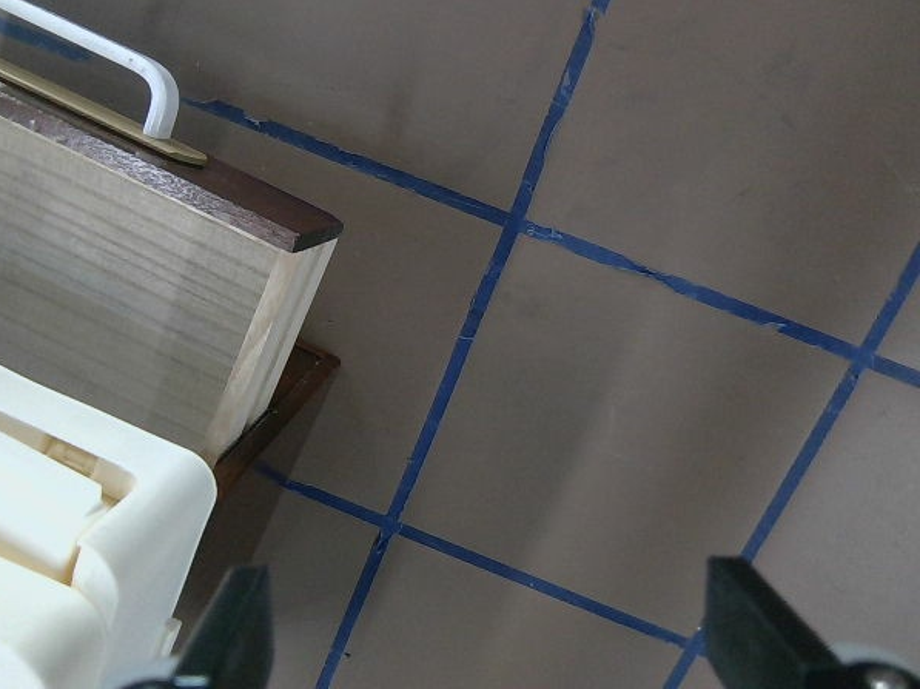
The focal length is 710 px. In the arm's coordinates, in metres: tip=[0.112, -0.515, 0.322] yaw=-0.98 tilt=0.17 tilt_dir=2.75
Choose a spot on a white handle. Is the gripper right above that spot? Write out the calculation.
White handle: at (165, 99)
Where the gripper would land: (516, 315)
Gap right in the image ≈ -0.150 m
Gap up in the image ≈ 0.126 m
Image right, in the arm's axes = (cos(yaw), sin(yaw)) = (cos(-0.98), sin(-0.98)) = (0.557, -0.830)
Image up, in the arm's axes = (-sin(yaw), cos(yaw)) = (0.830, 0.557)
Move = gap right × image right + gap up × image up = -0.150 × (0.557, -0.830) + 0.126 × (0.830, 0.557) = (0.021, 0.195) m
Target = tip + move = (0.112, -0.515) + (0.021, 0.195) = (0.133, -0.320) m
Length of the move = √(0.021² + 0.195²) = 0.196 m
Lined up (within 0.02 m)? 0.196 ≥ 0.02, so no
